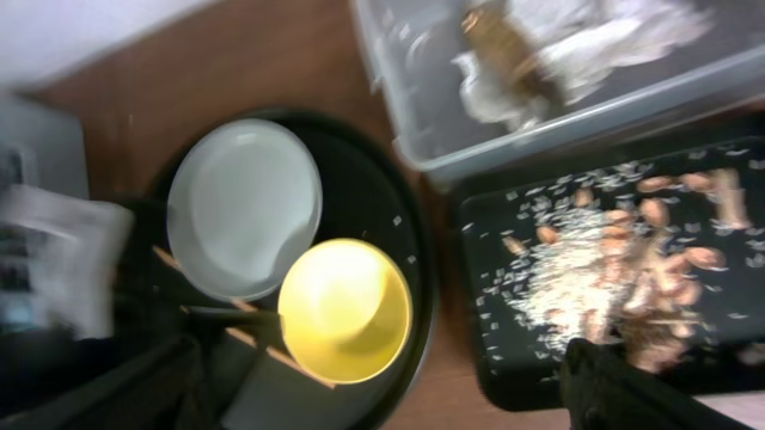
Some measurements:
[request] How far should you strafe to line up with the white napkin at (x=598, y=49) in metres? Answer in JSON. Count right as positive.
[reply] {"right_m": 0.19}
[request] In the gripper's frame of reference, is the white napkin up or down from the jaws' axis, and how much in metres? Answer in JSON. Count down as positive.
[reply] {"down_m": -0.06}
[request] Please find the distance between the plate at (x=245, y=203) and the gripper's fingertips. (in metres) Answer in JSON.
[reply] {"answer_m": 0.36}
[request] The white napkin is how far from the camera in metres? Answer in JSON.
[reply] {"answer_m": 0.33}
